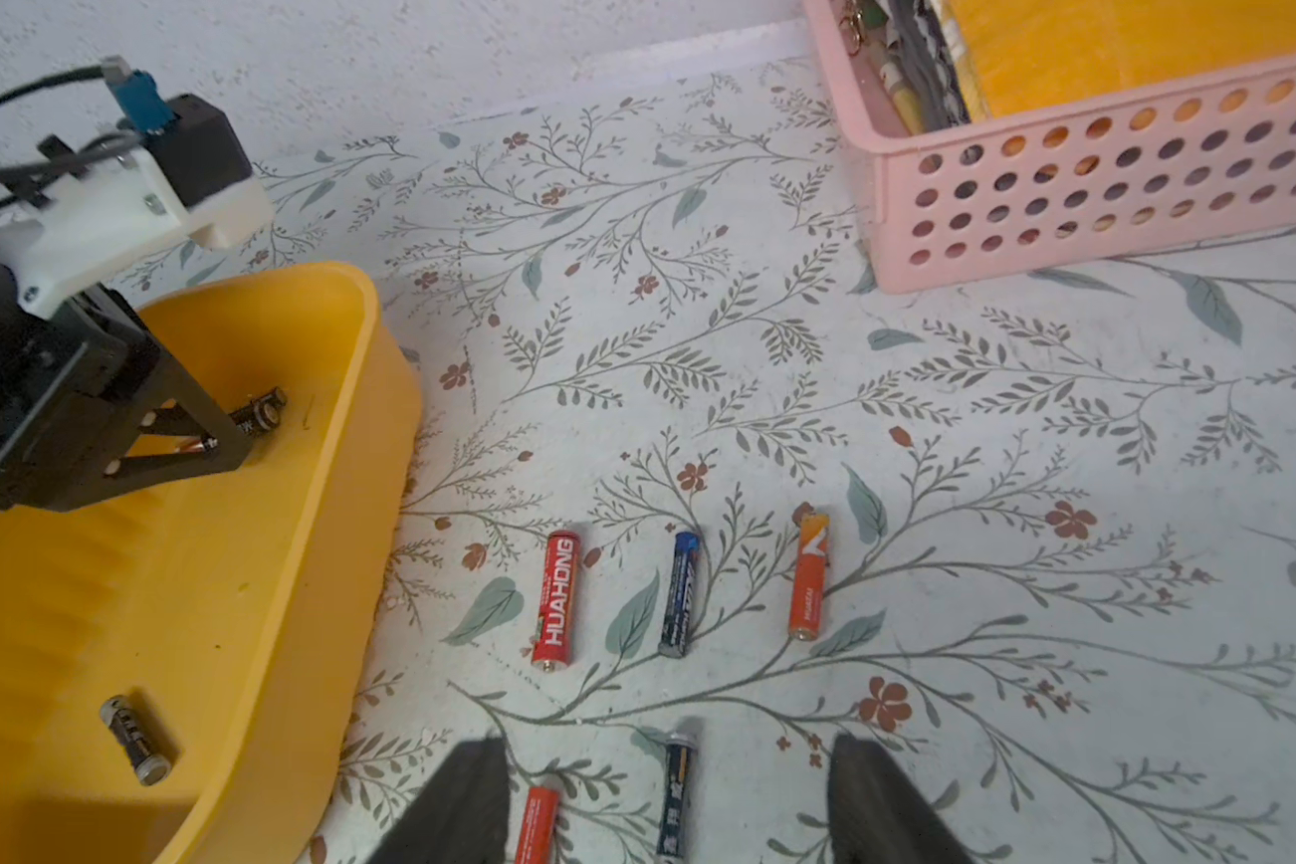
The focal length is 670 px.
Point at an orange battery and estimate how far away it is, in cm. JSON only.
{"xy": [810, 576], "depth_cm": 23.6}
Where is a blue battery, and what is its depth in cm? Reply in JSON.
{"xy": [680, 594], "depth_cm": 24.3}
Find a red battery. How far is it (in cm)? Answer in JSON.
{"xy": [556, 597], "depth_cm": 24.9}
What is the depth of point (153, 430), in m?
0.268
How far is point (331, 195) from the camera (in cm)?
47.7
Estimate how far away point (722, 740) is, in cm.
22.2
